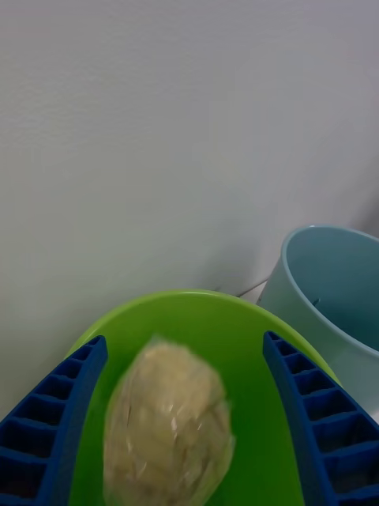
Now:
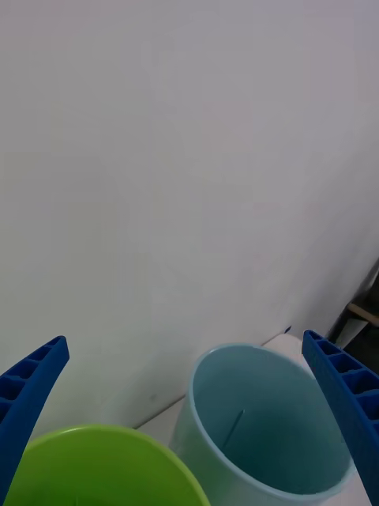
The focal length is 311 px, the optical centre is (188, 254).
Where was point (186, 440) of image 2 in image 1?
[281, 314]
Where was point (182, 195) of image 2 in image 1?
[282, 21]
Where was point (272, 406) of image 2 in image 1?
[355, 293]
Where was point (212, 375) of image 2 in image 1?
[294, 258]
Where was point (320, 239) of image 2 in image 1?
out of view
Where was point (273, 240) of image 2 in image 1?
[360, 114]
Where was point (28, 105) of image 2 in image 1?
out of view
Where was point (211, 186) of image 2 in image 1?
[315, 11]
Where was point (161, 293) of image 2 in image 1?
[240, 165]
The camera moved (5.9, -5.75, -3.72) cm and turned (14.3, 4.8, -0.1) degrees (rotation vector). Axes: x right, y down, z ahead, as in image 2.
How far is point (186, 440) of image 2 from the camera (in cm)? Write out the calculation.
In image 1: (281, 314)
Lens distortion: small
Corrected for the turn = (281, 314) rotated by (-14.3, -4.8, 0.1) degrees = (259, 398)
Disparity in x = 259 - 186 = 73 px
Pixels from centre = 259 - 188 = 71 px
Depth = (focal length * move right - pixels from centre * move ahead) / disparity = (311 * 5.9 - 71 * (-3.72)) / 73 = (1834.9 - (-264.12)) / 73 = 2099.02 / 73 = 28.8 cm
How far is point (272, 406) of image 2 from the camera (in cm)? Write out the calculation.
In image 1: (355, 293)
Lens distortion: small
Corrected for the turn = (355, 293) rotated by (-14.3, -4.8, 0.1) degrees = (332, 373)
Disparity in x = 332 - 272 = 60 px
Pixels from centre = 332 - 188 = 144 px
Depth = (focal length * move right - pixels from centre * move ahead) / disparity = (311 * 5.9 - 144 * (-3.72)) / 60 = (1834.9 - (-535.68)) / 60 = 2370.58 / 60 = 39.5 cm
